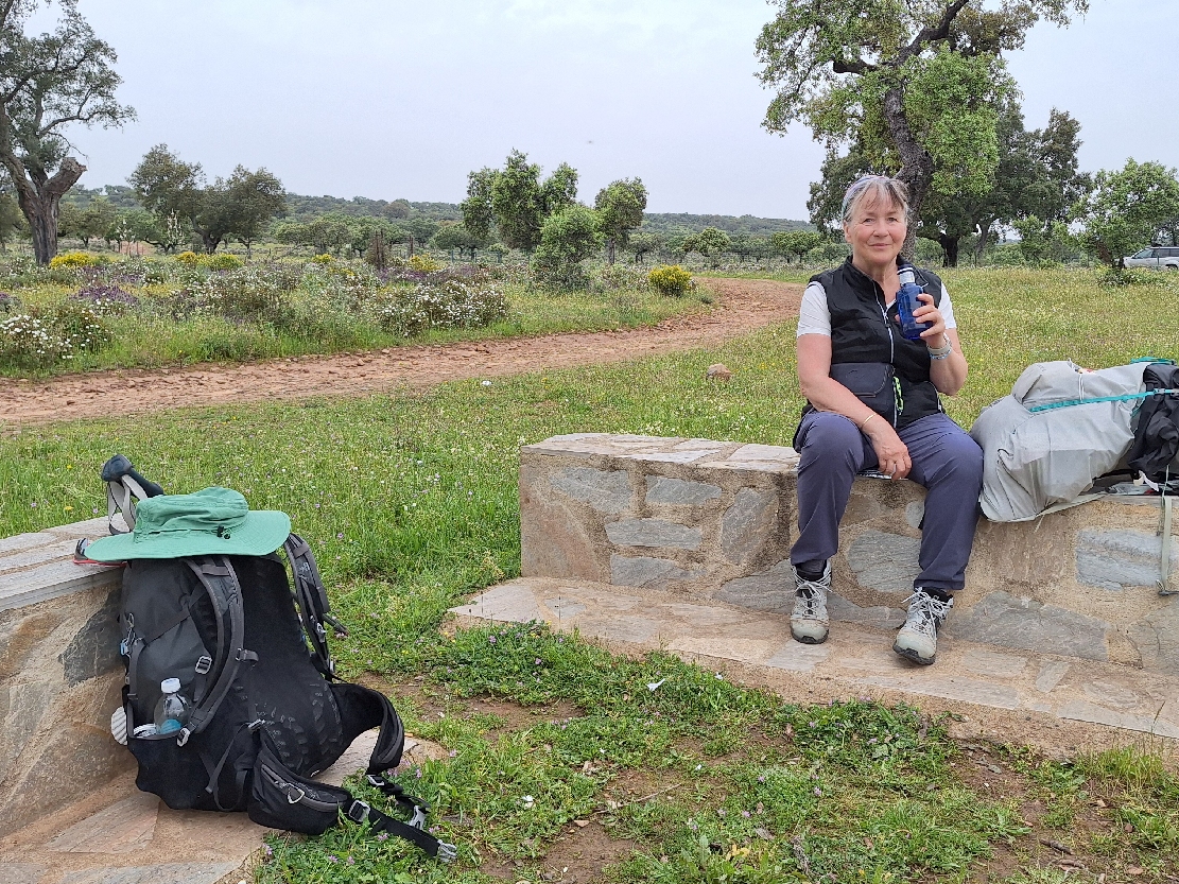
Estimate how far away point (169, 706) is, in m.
2.143
